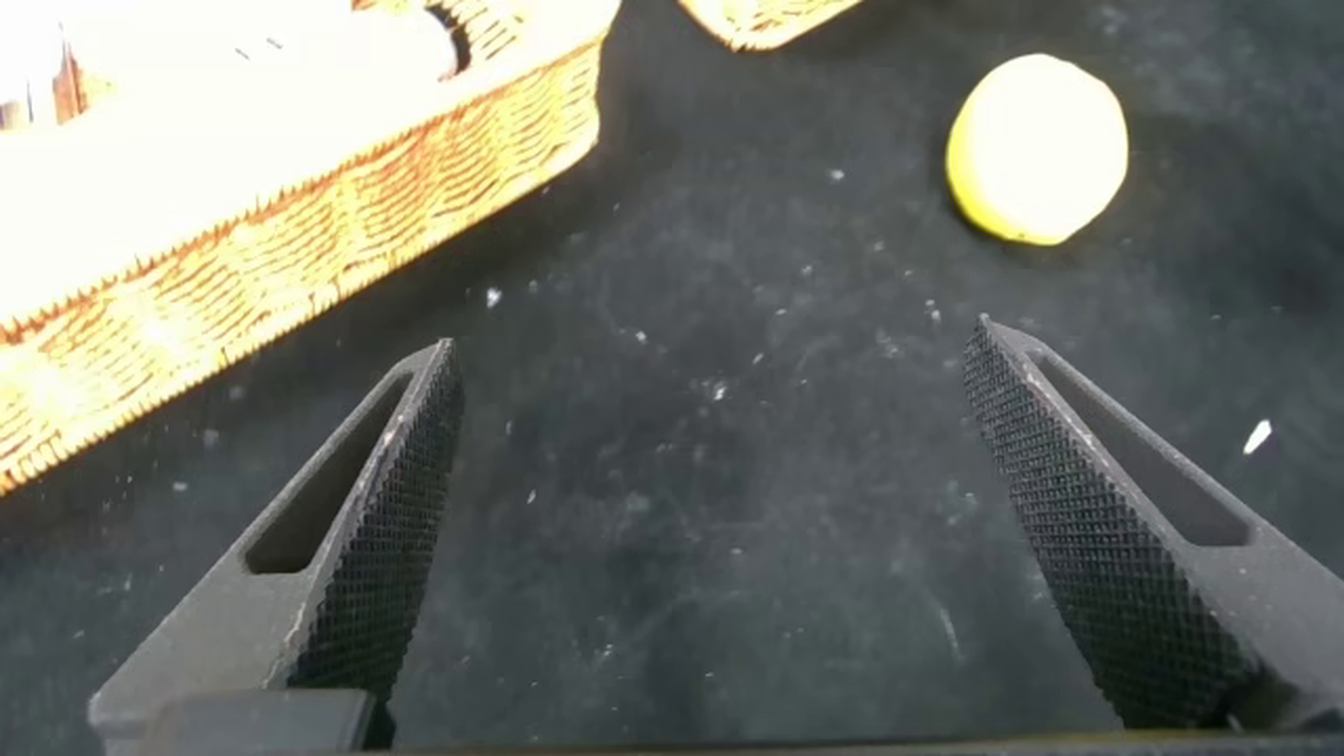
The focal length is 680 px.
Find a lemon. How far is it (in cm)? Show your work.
Position in the image: (1038, 145)
Edge pixels: (998, 233), (1079, 70)
Size in pixels = sqrt((1079 - 998)^2 + (233 - 70)^2) = 182 px
Actual size ≈ 7.6 cm
Depth = focal length * actual size / size in pixels = 680 * 7.6 / 182 = 28.4 cm
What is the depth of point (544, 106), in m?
0.240
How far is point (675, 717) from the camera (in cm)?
20.6
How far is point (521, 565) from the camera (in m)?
0.217
